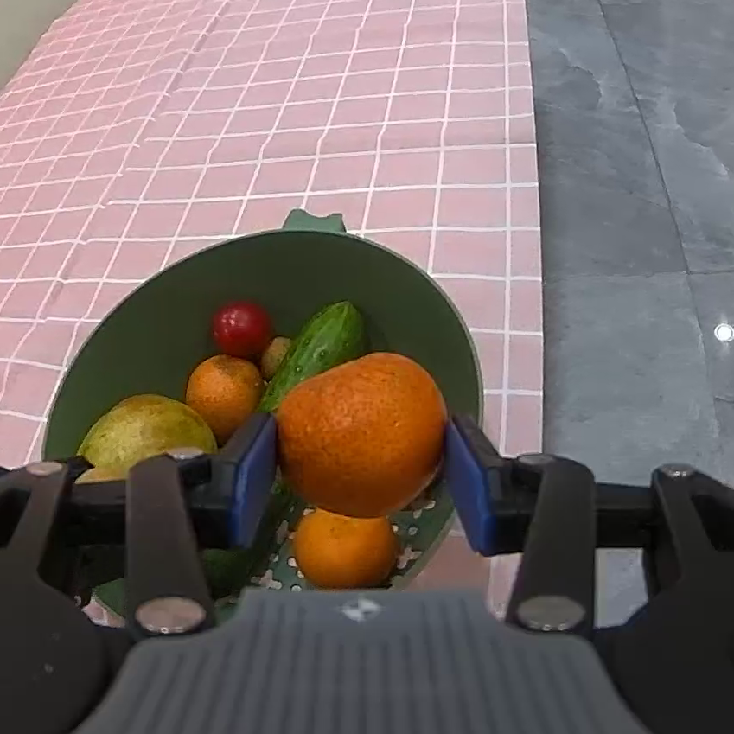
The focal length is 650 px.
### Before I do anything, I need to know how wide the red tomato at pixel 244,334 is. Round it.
0.03 m

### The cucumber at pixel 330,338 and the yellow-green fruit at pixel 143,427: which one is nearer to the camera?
The yellow-green fruit

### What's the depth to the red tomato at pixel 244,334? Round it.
0.32 m

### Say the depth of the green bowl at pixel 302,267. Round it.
0.32 m

